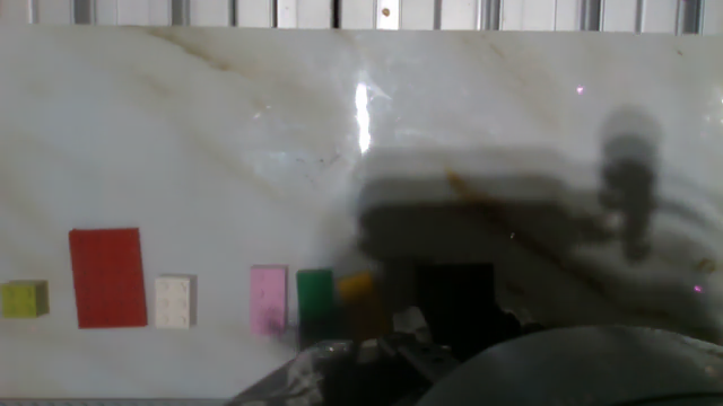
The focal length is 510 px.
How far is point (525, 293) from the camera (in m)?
0.242
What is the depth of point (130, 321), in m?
0.243
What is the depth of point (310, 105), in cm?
23.5
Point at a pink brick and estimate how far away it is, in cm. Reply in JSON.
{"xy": [267, 274], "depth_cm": 23.5}
